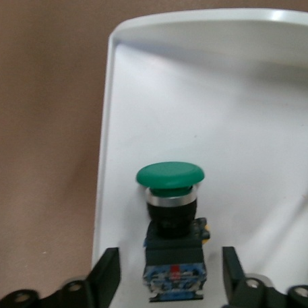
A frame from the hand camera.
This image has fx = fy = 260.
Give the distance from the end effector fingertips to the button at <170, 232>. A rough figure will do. 2 centimetres.
